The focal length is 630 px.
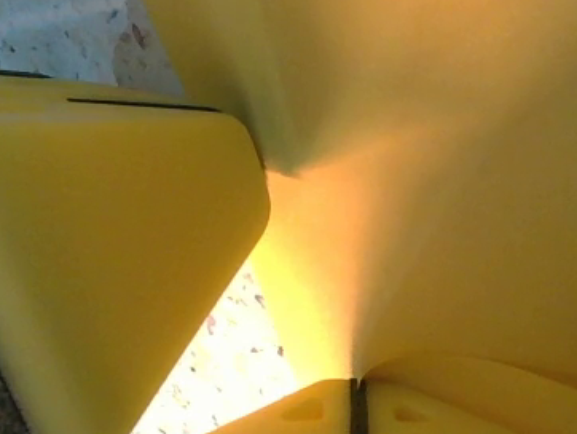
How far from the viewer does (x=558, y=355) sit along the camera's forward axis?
6.8cm

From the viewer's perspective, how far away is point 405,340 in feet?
0.276

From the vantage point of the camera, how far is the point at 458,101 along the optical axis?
64mm

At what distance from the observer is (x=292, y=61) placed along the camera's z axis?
0.077 metres

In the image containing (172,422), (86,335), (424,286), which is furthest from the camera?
(172,422)

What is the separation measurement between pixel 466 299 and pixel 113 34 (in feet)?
0.219

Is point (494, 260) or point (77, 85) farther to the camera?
point (77, 85)

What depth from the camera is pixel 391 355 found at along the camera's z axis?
88mm

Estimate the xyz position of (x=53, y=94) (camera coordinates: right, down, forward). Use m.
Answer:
(-0.028, -0.015, 0.078)

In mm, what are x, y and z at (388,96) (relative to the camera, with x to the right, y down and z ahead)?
(11, -14, 70)

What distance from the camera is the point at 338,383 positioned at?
0.291 ft

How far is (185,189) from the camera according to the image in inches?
2.66

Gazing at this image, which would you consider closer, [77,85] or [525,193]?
[525,193]

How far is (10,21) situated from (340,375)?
8.8 centimetres

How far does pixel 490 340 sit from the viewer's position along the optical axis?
0.074 metres

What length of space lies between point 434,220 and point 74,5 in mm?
70

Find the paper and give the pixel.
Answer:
[560, 34]

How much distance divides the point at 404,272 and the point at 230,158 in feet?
0.085
